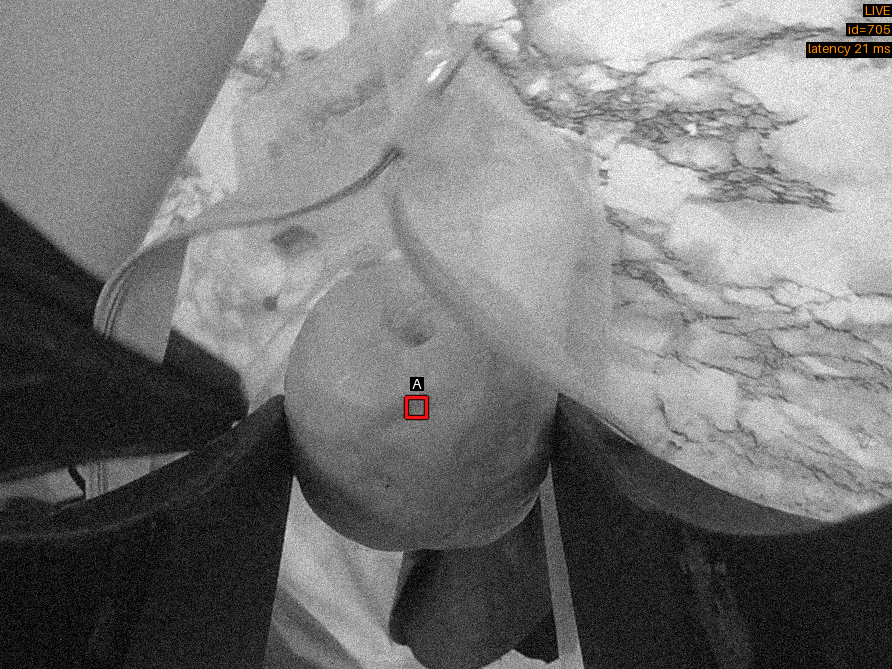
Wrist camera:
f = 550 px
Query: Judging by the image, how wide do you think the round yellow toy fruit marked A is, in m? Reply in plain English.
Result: The round yellow toy fruit marked A: about 0.067 meters.
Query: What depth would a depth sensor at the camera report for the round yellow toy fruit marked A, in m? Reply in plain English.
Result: The depth is 0.109 meters.
